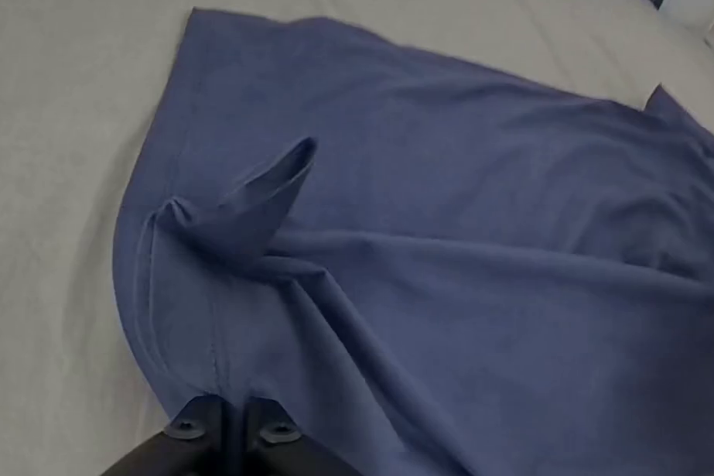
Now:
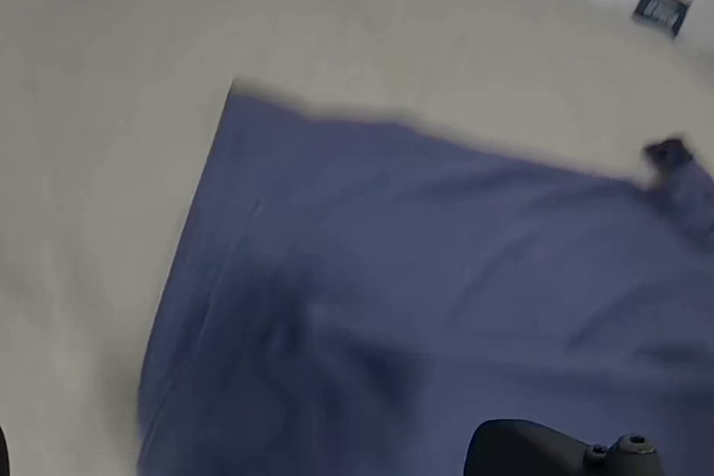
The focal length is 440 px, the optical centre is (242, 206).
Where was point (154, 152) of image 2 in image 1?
[28, 233]
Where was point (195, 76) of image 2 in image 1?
[92, 100]
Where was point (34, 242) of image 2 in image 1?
out of view
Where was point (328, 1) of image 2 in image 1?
out of view
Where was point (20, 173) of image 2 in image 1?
out of view
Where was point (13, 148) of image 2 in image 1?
out of view
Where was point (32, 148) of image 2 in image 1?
out of view
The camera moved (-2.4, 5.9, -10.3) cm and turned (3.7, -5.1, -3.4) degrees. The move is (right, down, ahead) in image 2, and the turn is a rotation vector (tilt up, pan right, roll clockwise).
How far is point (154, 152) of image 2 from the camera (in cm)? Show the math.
In image 1: (28, 233)
Lens distortion: too large to triangulate
Depth ≈ 30.9 cm
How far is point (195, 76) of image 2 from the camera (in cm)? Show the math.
In image 1: (92, 100)
Lens distortion: too large to triangulate
Depth ≈ 36.5 cm
